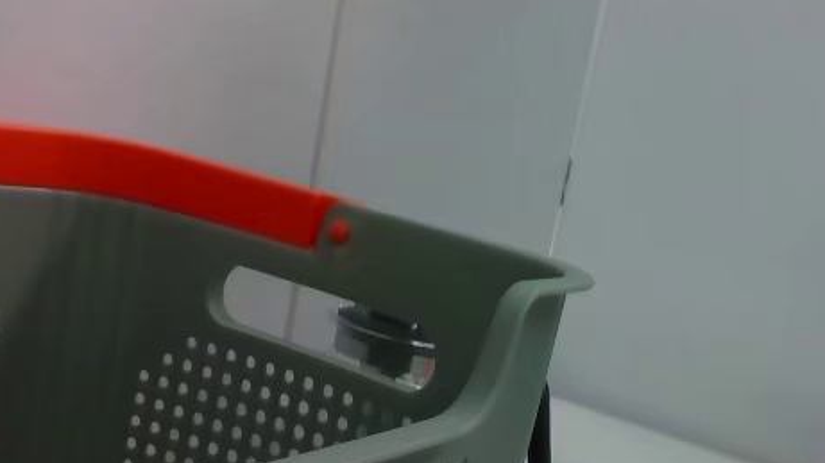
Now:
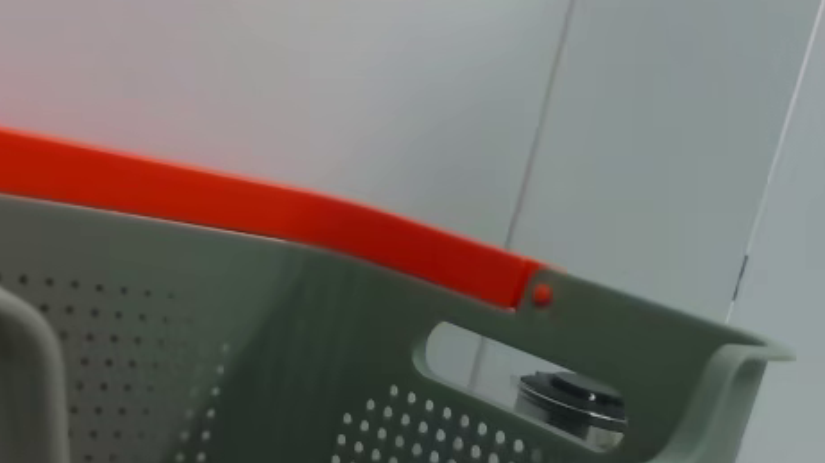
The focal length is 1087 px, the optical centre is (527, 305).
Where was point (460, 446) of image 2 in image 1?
[268, 395]
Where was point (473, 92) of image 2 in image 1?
[257, 9]
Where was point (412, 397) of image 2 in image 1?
[212, 348]
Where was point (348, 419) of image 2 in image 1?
[144, 376]
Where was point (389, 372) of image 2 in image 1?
[184, 323]
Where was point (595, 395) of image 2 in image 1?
[416, 324]
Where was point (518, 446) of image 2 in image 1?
[327, 391]
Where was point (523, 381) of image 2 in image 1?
[341, 314]
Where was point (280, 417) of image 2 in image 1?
[67, 380]
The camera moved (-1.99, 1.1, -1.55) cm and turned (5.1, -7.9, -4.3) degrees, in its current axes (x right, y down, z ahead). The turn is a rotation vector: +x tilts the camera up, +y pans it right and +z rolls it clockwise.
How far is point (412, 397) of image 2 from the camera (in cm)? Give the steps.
Same point in image 1: (212, 348)
Lens distortion: small
With the camera's turn undone = (212, 348) rotated by (-5.1, 7.9, 4.3) degrees = (362, 425)
Shift in x = 362 - 412 = -50 px
Pixels from centre = 362 - 527 = -165 px
Depth = (focal length * move right - pixels from centre * move ahead) / shift = (1087 * (-1.99) - (-165) * (-1.55)) / (-50) = (-2163.13 - 255.75) / (-50) = -2418.88 / (-50) = 48.4 cm
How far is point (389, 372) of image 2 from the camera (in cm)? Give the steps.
Same point in image 1: (184, 323)
Lens distortion: small
With the camera's turn undone = (184, 323) rotated by (-5.1, 7.9, 4.3) degrees = (338, 398)
Shift in x = 338 - 389 = -51 px
Pixels from centre = 338 - 527 = -189 px
Depth = (focal length * move right - pixels from centre * move ahead) / shift = (1087 * (-1.99) - (-189) * (-1.55)) / (-51) = (-2163.13 - 292.95) / (-51) = -2456.08 / (-51) = 48.2 cm
